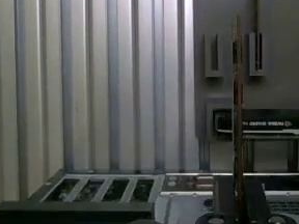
Estimate how far from the lens the green expansion card seen at (291, 123) is. Use a full sentence.
Relative to the camera, the green expansion card seen at (291, 123) sits at a depth of 27.5 centimetres.
Estimate the distance that separates pixel (241, 2) and the green expansion card seen at (291, 123). Use a full sentence.
As the crow flies, pixel (241, 2) to the green expansion card seen at (291, 123) is 11.7 centimetres.
Given pixel (241, 2) and pixel (273, 205), return the one closer to the camera. Use a full sentence.
Weighing pixel (241, 2) against pixel (273, 205) for camera distance, the nearer is pixel (273, 205).
Estimate, in the real 3D scene, the distance from pixel (273, 205) to pixel (27, 31). Tell me briefly.
The Euclidean distance from pixel (273, 205) to pixel (27, 31) measures 24.6 centimetres.
